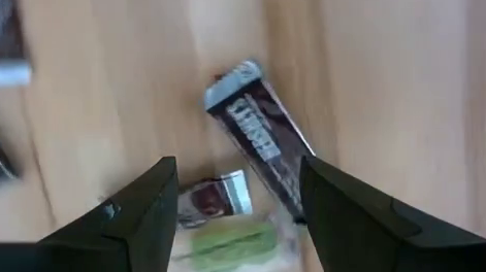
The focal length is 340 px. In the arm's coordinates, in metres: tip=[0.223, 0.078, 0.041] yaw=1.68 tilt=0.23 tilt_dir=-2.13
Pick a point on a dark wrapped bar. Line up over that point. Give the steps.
Dark wrapped bar: at (260, 134)
Spot straight below the gripper: (256, 139)
Gap right in the image ~ 0.001 m
Gap up in the image ~ 0.002 m
Image right, in the arm's axes = (cos(yaw), sin(yaw)) = (cos(1.68), sin(1.68)) = (-0.109, 0.994)
Image up, in the arm's axes = (-sin(yaw), cos(yaw)) = (-0.994, -0.109)
Move = gap right * image right + gap up * image up = 0.001 * (-0.109, 0.994) + 0.002 * (-0.994, -0.109) = (-0.002, 0.001) m
New position = tip + move = (0.223, 0.078) + (-0.002, 0.001) = (0.221, 0.079) m
Length of the move = sqrt((-0.002)**2 + 0.001**2) = 0.002 m
Lined up before the move (within 0.02 m)? 0.002 < 0.02, so yes
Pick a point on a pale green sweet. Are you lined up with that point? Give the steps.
Pale green sweet: at (232, 245)
Spot straight below the gripper: (256, 139)
Gap right in the image ~ -0.011 m
Gap up in the image ~ -0.056 m
Image right, in the arm's axes = (cos(yaw), sin(yaw)) = (cos(1.68), sin(1.68)) = (-0.109, 0.994)
Image up, in the arm's axes = (-sin(yaw), cos(yaw)) = (-0.994, -0.109)
Move = gap right * image right + gap up * image up = -0.011 * (-0.109, 0.994) + (-0.056) * (-0.994, -0.109) = (0.057, -0.005) m
New position = tip + move = (0.223, 0.078) + (0.057, -0.005) = (0.280, 0.073) m
Length of the move = sqrt(0.057**2 + (-0.005)**2) = 0.057 m
Lined up (within 0.02 m)? 0.057 >= 0.02, so no
